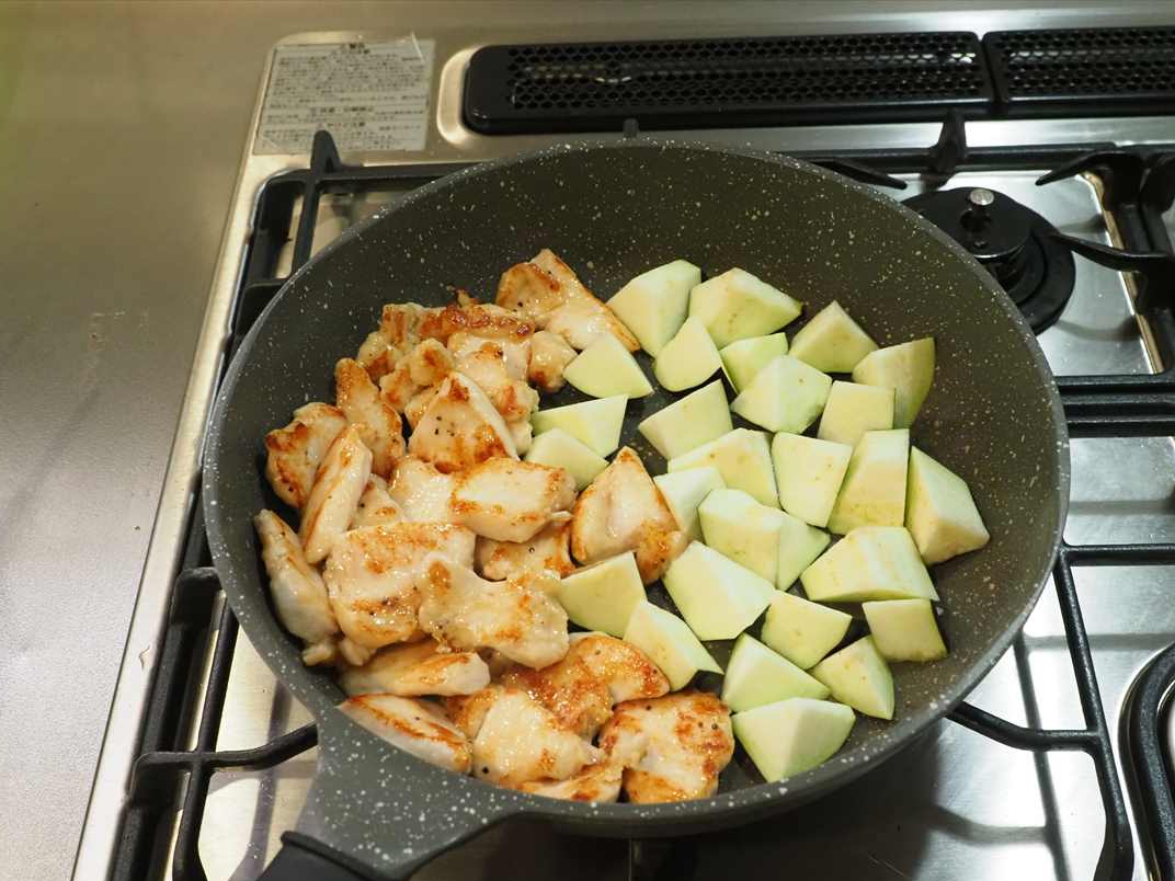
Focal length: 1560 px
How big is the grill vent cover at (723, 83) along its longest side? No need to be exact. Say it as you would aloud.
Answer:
Twenty-three centimetres
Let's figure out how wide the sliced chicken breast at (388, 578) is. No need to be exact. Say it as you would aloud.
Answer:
Five centimetres
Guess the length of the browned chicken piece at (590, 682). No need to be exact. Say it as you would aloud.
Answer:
Five centimetres
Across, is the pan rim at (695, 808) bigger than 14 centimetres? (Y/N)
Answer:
Y
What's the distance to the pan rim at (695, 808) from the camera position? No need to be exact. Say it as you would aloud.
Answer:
Forty-two centimetres
